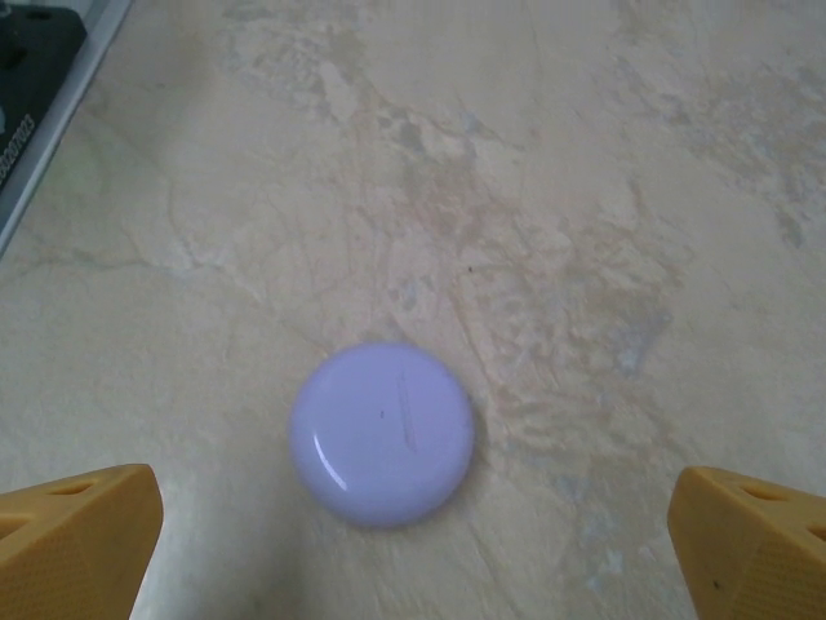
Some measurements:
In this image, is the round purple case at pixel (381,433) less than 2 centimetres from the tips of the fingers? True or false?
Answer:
false
